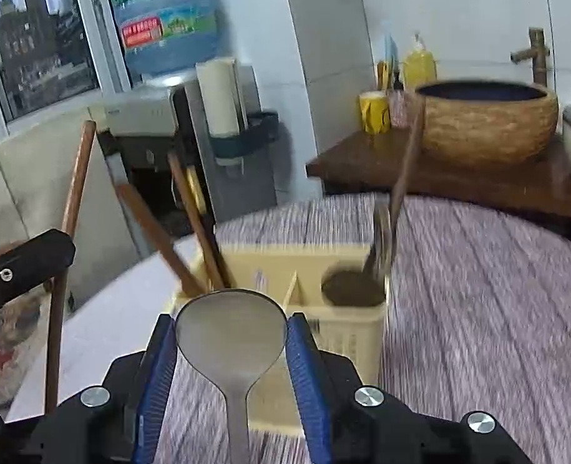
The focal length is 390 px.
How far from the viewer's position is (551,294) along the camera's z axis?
1.279ft

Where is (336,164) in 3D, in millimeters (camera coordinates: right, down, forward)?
(122, -156, 890)

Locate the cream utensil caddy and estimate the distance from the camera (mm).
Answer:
(346,330), 225 mm

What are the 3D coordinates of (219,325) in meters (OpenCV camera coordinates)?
(-0.023, 0.033, 0.131)

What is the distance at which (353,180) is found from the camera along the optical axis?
0.872 m

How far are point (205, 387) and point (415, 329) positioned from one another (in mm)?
233

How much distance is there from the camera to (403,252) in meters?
0.527

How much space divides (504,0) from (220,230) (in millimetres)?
981

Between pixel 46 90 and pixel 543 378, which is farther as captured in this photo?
pixel 46 90

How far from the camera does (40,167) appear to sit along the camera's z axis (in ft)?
2.809

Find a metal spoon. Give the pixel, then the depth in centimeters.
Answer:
[233, 342], 12.8 centimeters

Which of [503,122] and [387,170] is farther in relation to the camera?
[387,170]

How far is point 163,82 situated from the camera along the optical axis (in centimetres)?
84.8

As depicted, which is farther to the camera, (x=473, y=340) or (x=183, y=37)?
(x=183, y=37)

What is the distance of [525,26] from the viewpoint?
2.612ft

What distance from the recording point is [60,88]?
0.911m

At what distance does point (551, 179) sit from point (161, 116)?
0.858 m

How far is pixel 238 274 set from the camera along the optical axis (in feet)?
1.012

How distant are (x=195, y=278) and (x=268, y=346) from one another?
0.156 meters
